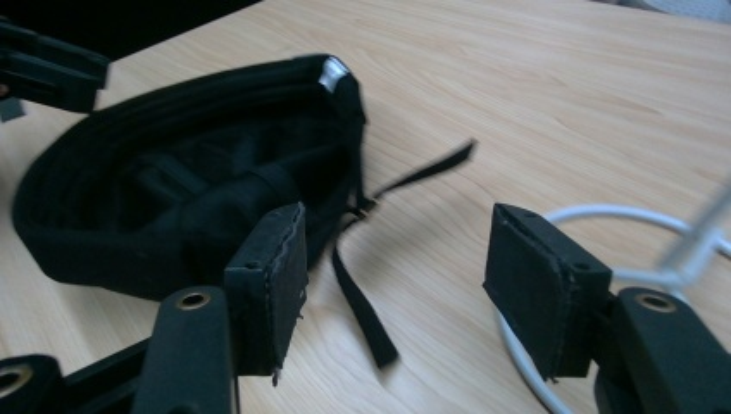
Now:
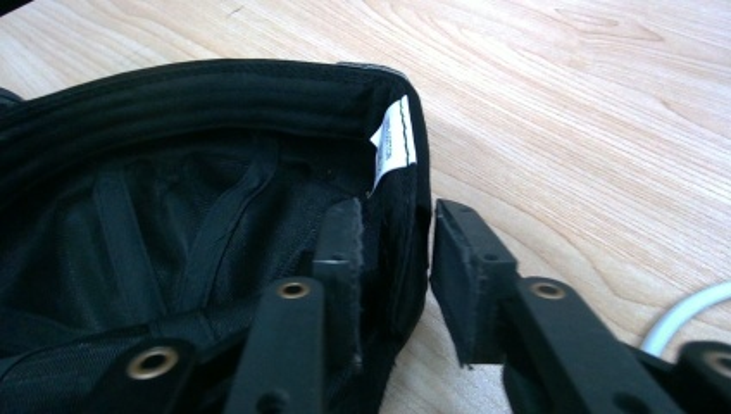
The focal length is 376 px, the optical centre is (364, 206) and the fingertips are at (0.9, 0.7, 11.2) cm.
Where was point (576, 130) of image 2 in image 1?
[499, 132]
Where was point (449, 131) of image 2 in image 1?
[417, 131]
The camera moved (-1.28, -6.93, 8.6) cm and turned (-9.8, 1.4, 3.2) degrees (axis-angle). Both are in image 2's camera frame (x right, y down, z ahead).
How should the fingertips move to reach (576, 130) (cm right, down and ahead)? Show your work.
Same point in image 1: (499, 132)
Lens distortion: small
Corrected for the turn = (499, 132) rotated by (9.8, -1.4, -3.2) degrees = (489, 55)
Shift in x = 489 - 576 = -87 px
Pixels from centre = 489 - 364 = 125 px
Depth = (focal length * move right - pixels from centre * move ahead) / shift = (376 * (-1.28) - 125 * 8.6) / (-87) = (-481.28 - 1075) / (-87) = -1556.28 / (-87) = 17.9 cm
Right of the camera = (x - centre x) * depth / focal length = (576 - 364) * 17.9 / 376 = 10.1 cm
Down from the camera = (y - centre y) * depth / focal length = (130 - 206) * 17.9 / 376 = -3.6 cm
From the fingertips = (right, down, depth) - fingertips = (10.1, -3.6, 17.9) - (0.9, 0.7, 11.2) = (9.2, -4.3, 6.7) cm
Between the fingers? no
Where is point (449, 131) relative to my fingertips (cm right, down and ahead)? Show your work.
Same point in image 1: (417, 131)
Lens distortion: small
Corrected for the turn = (417, 131) rotated by (9.8, -1.4, -3.2) degrees = (404, 59)
Shift in y = 59 - 131 = -72 px
Pixels from centre = 59 - 206 = -147 px
Depth = (focal length * move down - pixels from centre * move ahead) / shift = (376 * (-6.93) - (-147) * 8.6) / (-72) = (-2605.68 - (-1264.2)) / (-72) = -1341.48 / (-72) = 18.6 cm
Right of the camera = (x - centre x) * depth / focal length = (449 - 364) * 18.6 / 376 = 4.2 cm
Down from the camera = (y - centre y) * depth / focal length = (131 - 206) * 18.6 / 376 = -3.7 cm
From the fingertips = (right, down, depth) - fingertips = (4.2, -3.7, 18.6) - (0.9, 0.7, 11.2) = (3.3, -4.4, 7.4) cm
Between the fingers? no
